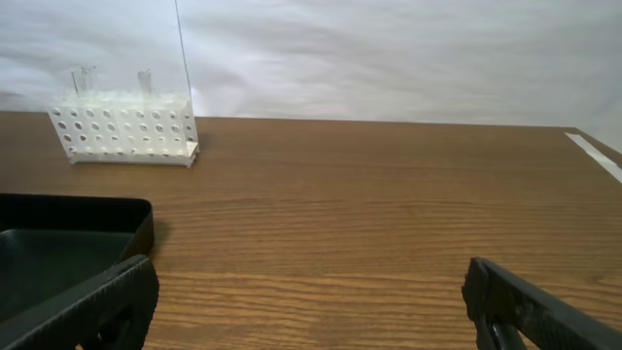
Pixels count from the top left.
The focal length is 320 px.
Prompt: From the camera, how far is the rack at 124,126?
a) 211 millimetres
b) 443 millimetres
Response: b

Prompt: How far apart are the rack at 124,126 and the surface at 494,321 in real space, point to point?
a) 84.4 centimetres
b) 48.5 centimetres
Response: b

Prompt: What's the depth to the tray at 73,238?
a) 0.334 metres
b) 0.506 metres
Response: a

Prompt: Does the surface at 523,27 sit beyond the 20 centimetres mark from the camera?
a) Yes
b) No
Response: a

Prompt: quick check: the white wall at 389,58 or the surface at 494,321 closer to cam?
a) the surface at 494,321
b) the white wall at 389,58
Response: a

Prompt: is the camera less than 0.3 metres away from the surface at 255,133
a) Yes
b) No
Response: b

